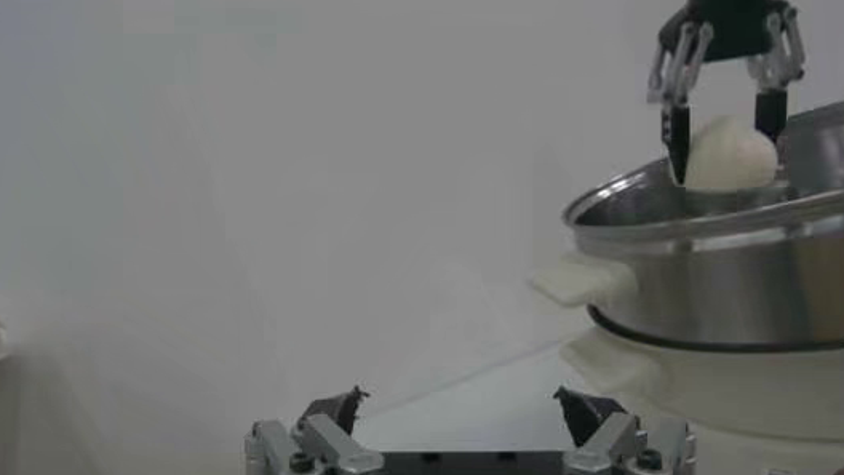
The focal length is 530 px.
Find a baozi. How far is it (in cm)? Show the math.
Position in the image: (726, 151)
Endpoints: (731, 115), (731, 191)
Apparent span = 191 − 115 = 76 px
True span ≈ 5.4 cm
Distance from the camera = focal length × true span ÷ apparent span = 530 × 5.4 ÷ 76 = 37.7 cm
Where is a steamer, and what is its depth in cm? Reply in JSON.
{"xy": [782, 288], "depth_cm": 25.0}
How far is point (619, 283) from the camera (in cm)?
30.8
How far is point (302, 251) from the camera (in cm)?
66.3
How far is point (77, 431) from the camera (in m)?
0.686
